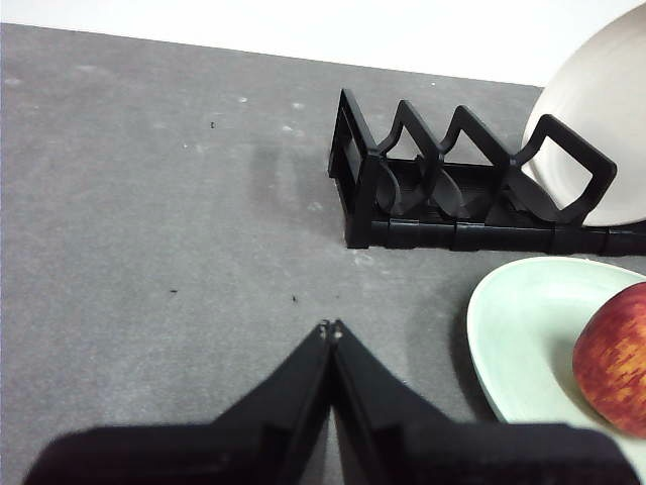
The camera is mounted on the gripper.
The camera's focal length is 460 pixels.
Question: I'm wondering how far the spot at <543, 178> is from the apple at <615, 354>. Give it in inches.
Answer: About 9.9in.

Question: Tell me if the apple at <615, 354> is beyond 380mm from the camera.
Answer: Nope.

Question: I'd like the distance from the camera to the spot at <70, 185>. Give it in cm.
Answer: About 34.5cm.

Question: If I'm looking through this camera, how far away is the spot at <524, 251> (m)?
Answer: About 0.369m.

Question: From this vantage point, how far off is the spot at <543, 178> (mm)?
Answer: About 435mm.

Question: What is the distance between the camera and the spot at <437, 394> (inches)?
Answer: About 9.7in.

